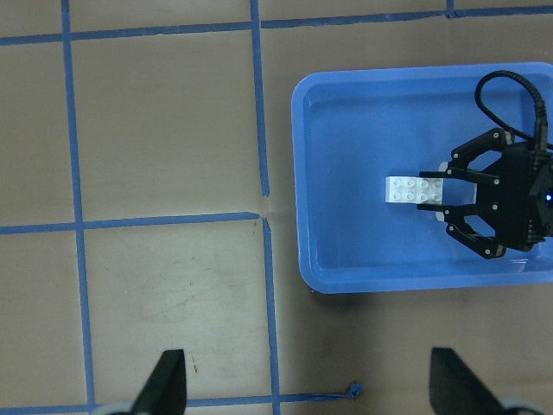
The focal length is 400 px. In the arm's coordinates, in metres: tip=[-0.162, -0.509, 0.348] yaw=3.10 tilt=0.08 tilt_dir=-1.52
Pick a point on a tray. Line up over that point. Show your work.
Tray: at (367, 125)
Where the gripper would land: (291, 246)
Gap right in the image: about 0.100 m
Gap up in the image: about 0.154 m
Image right, in the arm's axes = (cos(yaw), sin(yaw)) = (cos(3.10), sin(3.10)) = (-0.999, 0.042)
Image up, in the arm's axes = (-sin(yaw), cos(yaw)) = (-0.042, -0.999)
Move = gap right * image right + gap up * image up = 0.100 * (-0.999, 0.042) + 0.154 * (-0.042, -0.999) = (-0.106, -0.150) m
New position = tip + move = (-0.162, -0.509) + (-0.106, -0.150) = (-0.268, -0.659) m
Length of the move = sqrt((-0.106)^2 + (-0.150)^2) = 0.184 m
Lined up before moving (within 0.02 m)? 0.184 >= 0.02, so no
